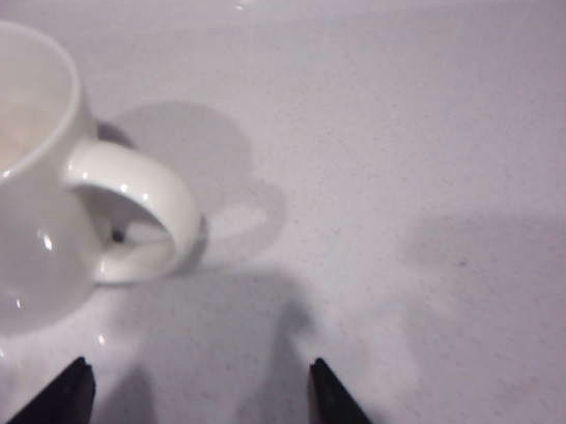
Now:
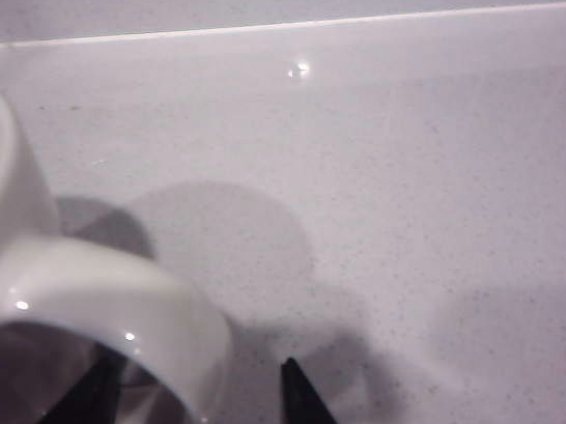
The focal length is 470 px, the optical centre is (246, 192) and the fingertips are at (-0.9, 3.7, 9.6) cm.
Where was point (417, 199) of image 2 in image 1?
[337, 116]
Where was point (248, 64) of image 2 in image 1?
[204, 3]
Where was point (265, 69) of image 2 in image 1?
[219, 8]
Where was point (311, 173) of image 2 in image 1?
[259, 96]
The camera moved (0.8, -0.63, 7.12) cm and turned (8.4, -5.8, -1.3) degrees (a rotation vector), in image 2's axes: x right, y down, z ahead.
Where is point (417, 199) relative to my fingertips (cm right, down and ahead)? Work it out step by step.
Same point in image 1: (337, 116)
Lens distortion: small
Corrected for the turn = (337, 116) rotated by (-8.4, 5.8, 1.3) degrees = (387, 187)
Disparity in x = 387 - 417 = -30 px
Pixels from centre = 387 - 246 = 141 px
Depth = (focal length * move right - pixels from centre * move ahead) / disparity = (470 * 0.8 - 141 * 7.12) / (-30) = (376 - 1003.92) / (-30) = -627.92 / (-30) = 20.9 cm
Right of the camera = (x - centre x) * depth / focal length = (417 - 246) * 20.9 / 470 = 7.6 cm
Down from the camera = (y - centre y) * depth / focal length = (199 - 192) * 20.9 / 470 = 0.3 cm
Offset = (right, down, depth) - fingertips = (7.6, 0.3, 20.9) - (-0.9, 3.7, 9.6) = (8.5, -3.4, 11.3) cm
Between the fingers? no
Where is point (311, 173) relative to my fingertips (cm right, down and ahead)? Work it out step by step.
Same point in image 1: (259, 96)
Lens distortion: small
Corrected for the turn = (259, 96) rotated by (-8.4, 5.8, 1.3) degrees = (308, 167)
Disparity in y = 167 - 173 = -6 px, too small to triangulate
Estimated depth ~ 21.9 cm
Right of the camera = (x - centre x) * depth / focal length = (311 - 246) * 21.9 / 470 = 3.0 cm
Down from the camera = (y - centre y) * depth / focal length = (173 - 192) * 21.9 / 470 = -0.9 cm
Offset = (right, down, depth) - fingertips = (3.0, -0.9, 21.9) - (-0.9, 3.7, 9.6) = (3.9, -4.6, 12.3) cm
Between the fingers? no
